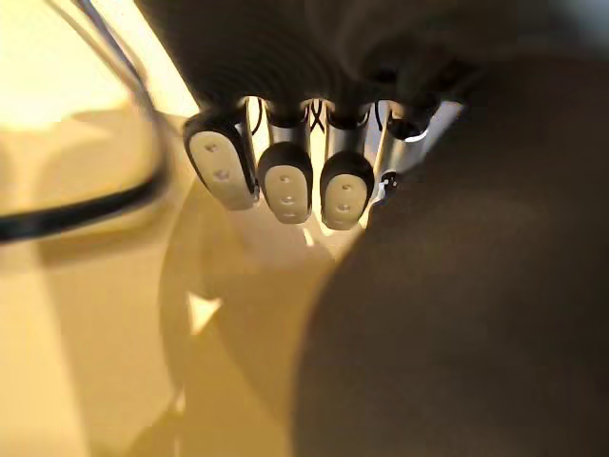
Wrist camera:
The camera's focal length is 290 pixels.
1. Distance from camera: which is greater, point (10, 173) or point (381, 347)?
Point (10, 173)
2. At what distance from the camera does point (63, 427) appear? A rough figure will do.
Approx. 12 cm
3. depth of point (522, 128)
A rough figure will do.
Approx. 5 cm
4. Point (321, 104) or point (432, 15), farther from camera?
Point (321, 104)
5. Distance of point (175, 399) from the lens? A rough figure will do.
Approx. 14 cm
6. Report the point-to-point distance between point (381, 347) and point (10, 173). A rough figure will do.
Approx. 17 cm
